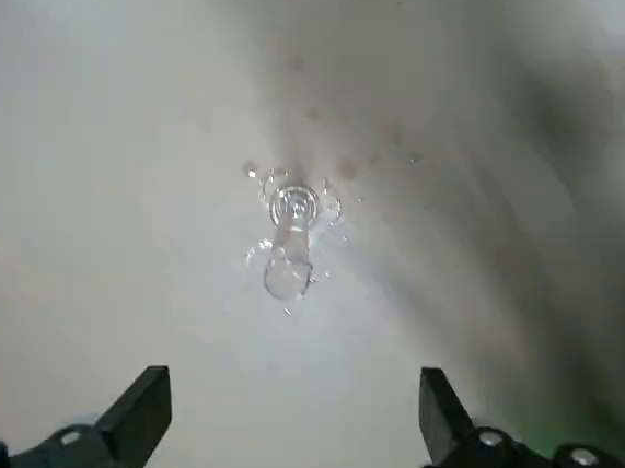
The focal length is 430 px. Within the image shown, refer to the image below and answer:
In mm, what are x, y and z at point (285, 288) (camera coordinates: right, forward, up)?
(-18, 279, -36)

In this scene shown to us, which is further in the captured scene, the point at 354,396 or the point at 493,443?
the point at 354,396

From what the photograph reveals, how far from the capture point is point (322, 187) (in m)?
0.504

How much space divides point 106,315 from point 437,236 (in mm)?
426

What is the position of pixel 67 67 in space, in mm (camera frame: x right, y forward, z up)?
(-267, 464, 182)

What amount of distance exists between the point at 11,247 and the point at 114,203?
0.457ft

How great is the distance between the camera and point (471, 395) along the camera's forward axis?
0.579 metres

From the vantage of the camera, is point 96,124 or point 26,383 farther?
point 26,383

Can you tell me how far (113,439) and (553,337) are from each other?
593 mm

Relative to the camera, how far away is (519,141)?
49.5cm

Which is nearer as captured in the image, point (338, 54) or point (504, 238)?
point (338, 54)

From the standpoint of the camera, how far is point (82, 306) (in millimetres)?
534

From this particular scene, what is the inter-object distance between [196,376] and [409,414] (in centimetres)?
29.6

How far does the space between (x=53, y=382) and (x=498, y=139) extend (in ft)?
2.106

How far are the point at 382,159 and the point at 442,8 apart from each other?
17.4 centimetres

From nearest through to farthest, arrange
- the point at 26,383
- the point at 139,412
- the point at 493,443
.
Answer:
1. the point at 493,443
2. the point at 139,412
3. the point at 26,383

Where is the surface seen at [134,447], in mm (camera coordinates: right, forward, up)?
(-49, 116, -59)

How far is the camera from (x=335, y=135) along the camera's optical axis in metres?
0.489

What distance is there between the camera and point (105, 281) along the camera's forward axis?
52.7cm

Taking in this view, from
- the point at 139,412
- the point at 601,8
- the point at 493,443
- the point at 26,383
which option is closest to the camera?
the point at 493,443

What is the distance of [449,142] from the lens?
1.621ft

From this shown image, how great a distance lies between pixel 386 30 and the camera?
46.2cm

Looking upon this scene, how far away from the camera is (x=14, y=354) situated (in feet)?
1.800
